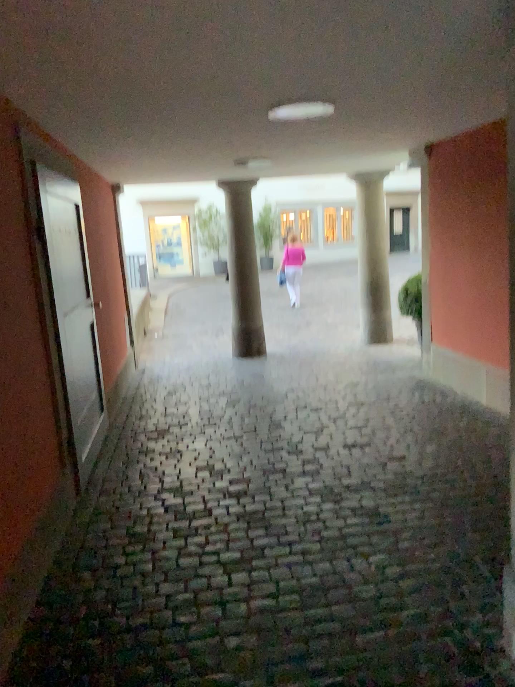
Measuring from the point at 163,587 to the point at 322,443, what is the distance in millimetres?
1667

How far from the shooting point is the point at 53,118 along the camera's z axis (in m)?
3.19

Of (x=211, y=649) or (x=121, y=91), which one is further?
(x=121, y=91)

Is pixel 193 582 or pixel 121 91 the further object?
pixel 121 91

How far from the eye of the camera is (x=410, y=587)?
2.16 m

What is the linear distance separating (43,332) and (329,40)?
1.78 m

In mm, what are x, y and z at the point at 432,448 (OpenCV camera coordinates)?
(1073, 686, 3482)

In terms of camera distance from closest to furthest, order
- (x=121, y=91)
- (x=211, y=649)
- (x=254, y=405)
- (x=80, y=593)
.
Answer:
(x=211, y=649), (x=80, y=593), (x=121, y=91), (x=254, y=405)

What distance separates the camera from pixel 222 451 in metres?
3.69

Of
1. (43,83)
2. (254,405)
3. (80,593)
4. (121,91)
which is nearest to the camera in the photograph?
(80,593)

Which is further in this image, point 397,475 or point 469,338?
point 469,338

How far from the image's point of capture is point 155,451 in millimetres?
3785

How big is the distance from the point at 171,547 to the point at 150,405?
2435 mm

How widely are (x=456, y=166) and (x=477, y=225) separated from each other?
0.51 meters

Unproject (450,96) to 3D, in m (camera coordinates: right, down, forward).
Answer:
(1.17, -1.44, 3.42)

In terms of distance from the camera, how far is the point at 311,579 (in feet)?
7.38

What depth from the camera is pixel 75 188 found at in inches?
147

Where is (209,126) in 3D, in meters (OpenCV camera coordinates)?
(-0.33, -1.47, 3.99)

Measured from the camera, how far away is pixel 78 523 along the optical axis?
9.18 feet

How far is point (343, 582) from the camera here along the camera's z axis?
222 centimetres

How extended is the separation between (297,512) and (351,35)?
2.11 meters

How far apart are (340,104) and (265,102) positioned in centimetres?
53

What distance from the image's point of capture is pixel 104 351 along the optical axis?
4.92 m
